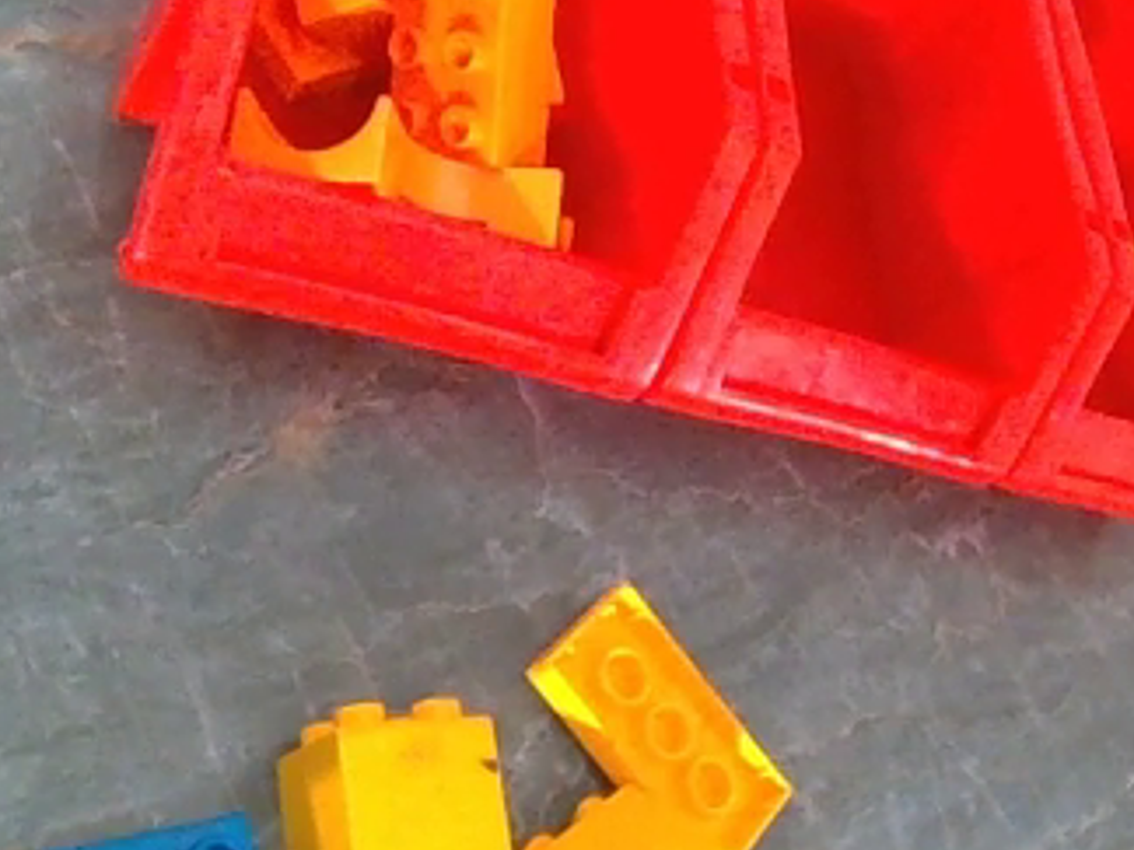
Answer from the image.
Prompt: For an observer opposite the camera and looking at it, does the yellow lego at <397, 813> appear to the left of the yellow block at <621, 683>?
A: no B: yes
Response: A

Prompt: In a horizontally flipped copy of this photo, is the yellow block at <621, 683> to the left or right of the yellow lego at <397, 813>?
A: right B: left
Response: B

